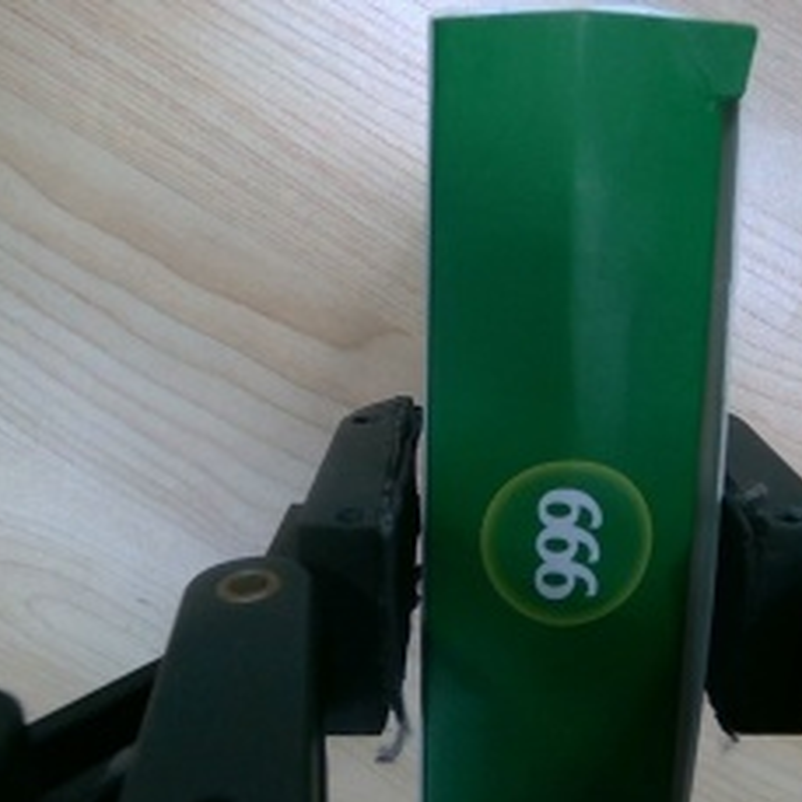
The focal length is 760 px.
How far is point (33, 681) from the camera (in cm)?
23.5
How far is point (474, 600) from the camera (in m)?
0.081
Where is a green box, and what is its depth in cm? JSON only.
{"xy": [586, 96], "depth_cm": 7.1}
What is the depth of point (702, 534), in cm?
8.0
